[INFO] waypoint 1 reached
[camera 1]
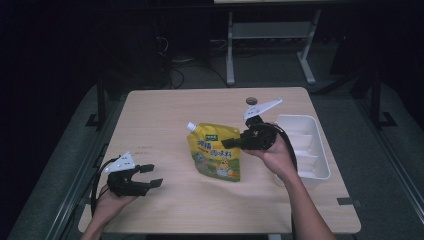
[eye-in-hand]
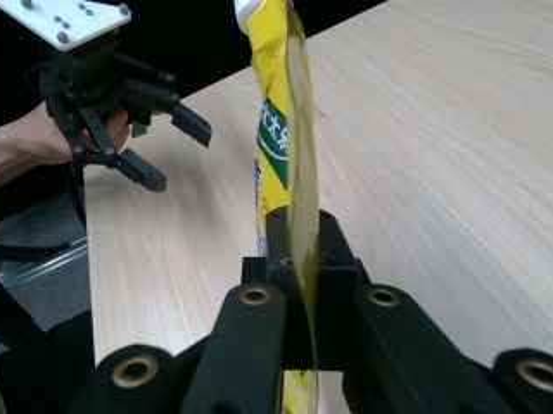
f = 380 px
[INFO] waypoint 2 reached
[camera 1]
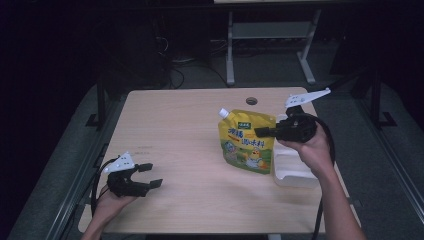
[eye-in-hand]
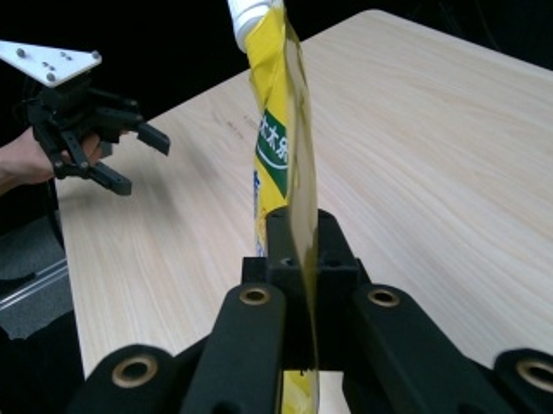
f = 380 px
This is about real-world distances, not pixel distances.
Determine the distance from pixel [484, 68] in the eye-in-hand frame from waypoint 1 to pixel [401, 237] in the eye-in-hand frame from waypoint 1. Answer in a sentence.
Taking depth into account, pixel [484, 68] in the eye-in-hand frame from waypoint 1 and pixel [401, 237] in the eye-in-hand frame from waypoint 1 are 0.23 metres apart.
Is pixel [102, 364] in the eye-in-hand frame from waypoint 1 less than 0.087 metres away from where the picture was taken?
yes
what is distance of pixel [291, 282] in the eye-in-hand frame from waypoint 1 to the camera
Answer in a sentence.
From the lens, pixel [291, 282] in the eye-in-hand frame from waypoint 1 is about 0.08 metres away.
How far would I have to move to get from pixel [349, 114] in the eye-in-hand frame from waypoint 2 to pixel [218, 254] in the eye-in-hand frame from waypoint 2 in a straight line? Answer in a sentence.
Going straight from pixel [349, 114] in the eye-in-hand frame from waypoint 2 to pixel [218, 254] in the eye-in-hand frame from waypoint 2 covers 0.25 metres.
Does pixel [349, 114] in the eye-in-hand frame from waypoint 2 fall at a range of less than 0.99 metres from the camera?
yes
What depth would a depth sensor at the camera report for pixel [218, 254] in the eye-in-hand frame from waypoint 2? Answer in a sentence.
Pixel [218, 254] in the eye-in-hand frame from waypoint 2 has a depth from the camera of 0.39 metres.
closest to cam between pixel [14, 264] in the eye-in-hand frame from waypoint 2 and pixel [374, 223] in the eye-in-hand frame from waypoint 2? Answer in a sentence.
Between pixel [14, 264] in the eye-in-hand frame from waypoint 2 and pixel [374, 223] in the eye-in-hand frame from waypoint 2, the one more in the foreground is pixel [374, 223] in the eye-in-hand frame from waypoint 2.
